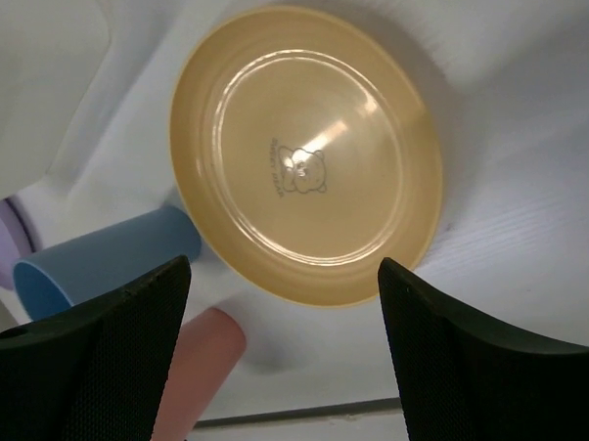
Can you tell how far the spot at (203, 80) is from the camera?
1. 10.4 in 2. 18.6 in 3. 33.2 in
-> 1
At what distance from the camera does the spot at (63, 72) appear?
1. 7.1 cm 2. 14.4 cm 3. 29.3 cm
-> 3
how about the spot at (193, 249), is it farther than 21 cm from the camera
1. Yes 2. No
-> 1
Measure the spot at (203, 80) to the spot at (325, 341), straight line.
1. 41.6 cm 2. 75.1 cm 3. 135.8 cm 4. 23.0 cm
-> 4
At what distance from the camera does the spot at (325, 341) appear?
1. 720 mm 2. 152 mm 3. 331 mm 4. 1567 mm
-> 3
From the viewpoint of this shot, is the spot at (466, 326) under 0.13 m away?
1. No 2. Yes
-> 2
